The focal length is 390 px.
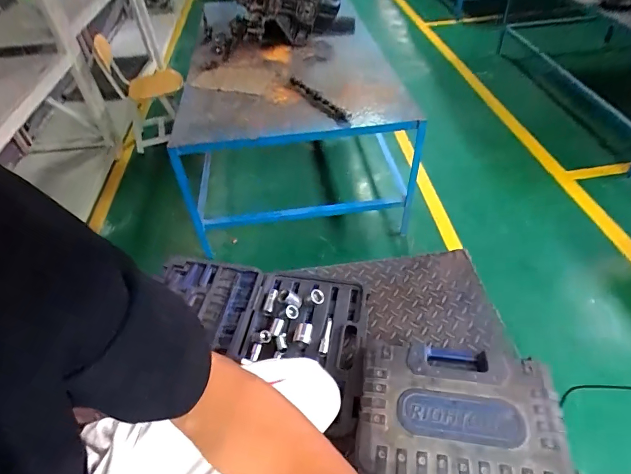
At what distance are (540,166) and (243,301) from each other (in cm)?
197.0

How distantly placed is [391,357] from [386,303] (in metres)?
0.203

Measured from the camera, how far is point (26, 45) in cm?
208.9

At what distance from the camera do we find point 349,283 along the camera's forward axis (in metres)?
1.013

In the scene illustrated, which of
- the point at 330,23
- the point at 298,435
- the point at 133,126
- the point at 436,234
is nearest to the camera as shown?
the point at 298,435

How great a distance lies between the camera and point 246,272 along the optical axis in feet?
3.443

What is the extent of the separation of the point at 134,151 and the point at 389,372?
8.034 feet

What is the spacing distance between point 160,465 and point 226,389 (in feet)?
0.814

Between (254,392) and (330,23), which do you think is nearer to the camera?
(254,392)

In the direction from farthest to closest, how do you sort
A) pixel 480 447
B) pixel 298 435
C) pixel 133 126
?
pixel 133 126 → pixel 480 447 → pixel 298 435

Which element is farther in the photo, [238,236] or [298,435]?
[238,236]

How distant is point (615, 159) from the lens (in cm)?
209.9

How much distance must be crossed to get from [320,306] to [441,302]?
311mm

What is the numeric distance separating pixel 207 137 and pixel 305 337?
1043 millimetres

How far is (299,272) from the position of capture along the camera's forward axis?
1055 millimetres

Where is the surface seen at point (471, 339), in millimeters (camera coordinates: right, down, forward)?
(369, 243, 933)

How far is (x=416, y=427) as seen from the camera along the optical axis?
0.742 meters

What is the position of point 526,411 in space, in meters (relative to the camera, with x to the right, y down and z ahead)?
(0.398, 0.330, 0.745)

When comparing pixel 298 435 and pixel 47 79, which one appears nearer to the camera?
pixel 298 435

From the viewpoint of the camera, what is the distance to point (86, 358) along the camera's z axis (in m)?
0.272

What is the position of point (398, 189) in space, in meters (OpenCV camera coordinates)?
(0.445, -0.253, 2.115)

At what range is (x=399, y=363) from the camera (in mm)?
822

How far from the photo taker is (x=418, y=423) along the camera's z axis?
29.30 inches
